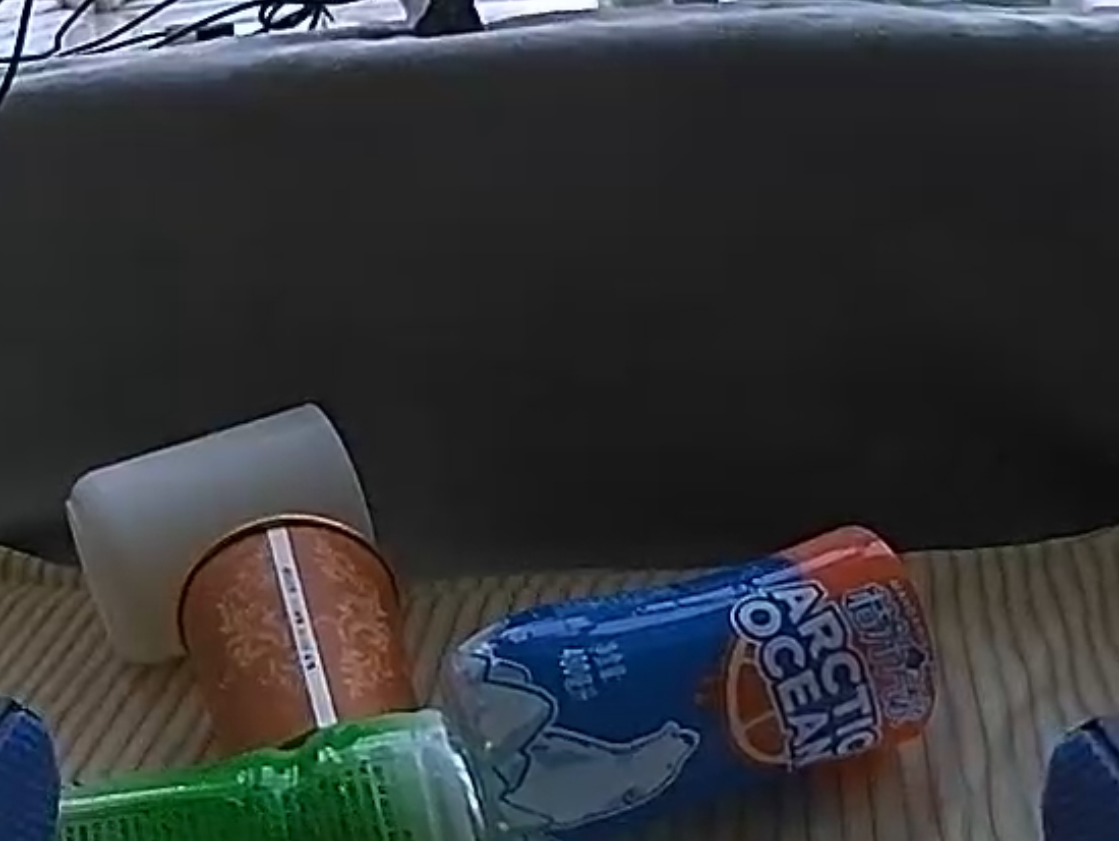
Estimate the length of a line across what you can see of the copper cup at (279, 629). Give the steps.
Real span: about 6.4 cm
Edge pixels: (187, 655), (397, 598)
Span in pixels = sqrt((397 - 187)^2 + (655 - 598)^2) = 218 px
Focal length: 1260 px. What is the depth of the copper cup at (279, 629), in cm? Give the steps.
Depth = focal length * real span / span in pixels = 1260 * 6.4 / 218 = 37.0 cm
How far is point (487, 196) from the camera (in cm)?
46.9
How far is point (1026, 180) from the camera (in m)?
0.438
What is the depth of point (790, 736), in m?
0.316
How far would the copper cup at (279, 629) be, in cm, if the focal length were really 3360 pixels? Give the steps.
Depth = focal length * real span / span in pixels = 3360 * 6.4 / 218 = 98.6 cm
